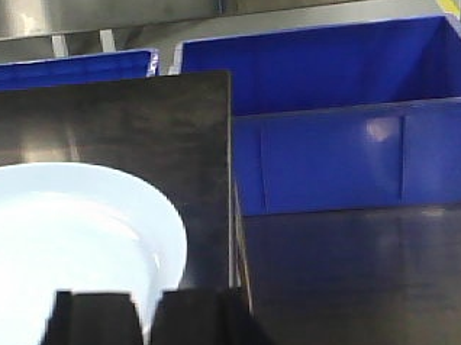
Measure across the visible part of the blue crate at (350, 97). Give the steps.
Actual size ≈ 31.0 cm
Opposite edges: (345, 25), (360, 207)
Size in the image = √((360 - 345)² + (207 - 25)²) = 183 px
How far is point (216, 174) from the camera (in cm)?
41.5
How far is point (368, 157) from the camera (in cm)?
107.1
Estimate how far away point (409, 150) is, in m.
1.059
